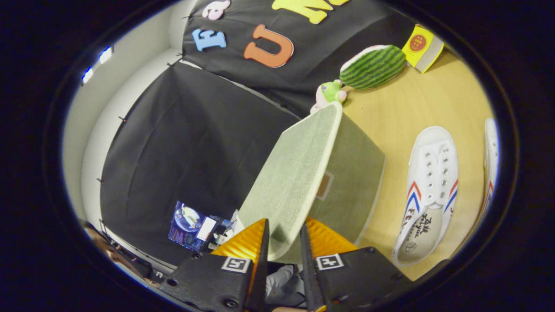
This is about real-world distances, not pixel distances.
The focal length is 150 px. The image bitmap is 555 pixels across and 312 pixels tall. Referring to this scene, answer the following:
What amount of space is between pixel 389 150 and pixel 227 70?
1103 millimetres

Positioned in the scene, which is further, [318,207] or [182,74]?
[182,74]

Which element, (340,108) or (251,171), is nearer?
(340,108)

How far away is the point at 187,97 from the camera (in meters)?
0.866

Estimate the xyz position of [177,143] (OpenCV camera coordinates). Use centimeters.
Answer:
(-71.5, -10.6, 86.5)

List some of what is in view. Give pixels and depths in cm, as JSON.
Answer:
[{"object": "storage box lid", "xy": [293, 174], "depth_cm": 19.1}]

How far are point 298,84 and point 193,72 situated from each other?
33.98 inches

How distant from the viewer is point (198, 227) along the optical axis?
0.761 meters

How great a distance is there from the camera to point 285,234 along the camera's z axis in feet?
0.418

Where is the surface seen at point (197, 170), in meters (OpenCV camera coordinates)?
(-0.564, 0.117, 0.924)

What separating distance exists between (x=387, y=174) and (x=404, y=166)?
4.6 cm

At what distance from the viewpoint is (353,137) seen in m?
0.201

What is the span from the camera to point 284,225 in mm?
138

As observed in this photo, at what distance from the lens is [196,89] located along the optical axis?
2.904 feet

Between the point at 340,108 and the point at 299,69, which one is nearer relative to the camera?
the point at 340,108

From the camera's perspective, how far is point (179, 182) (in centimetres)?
87.3

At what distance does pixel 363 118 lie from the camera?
406 mm

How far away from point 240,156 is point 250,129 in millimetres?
233
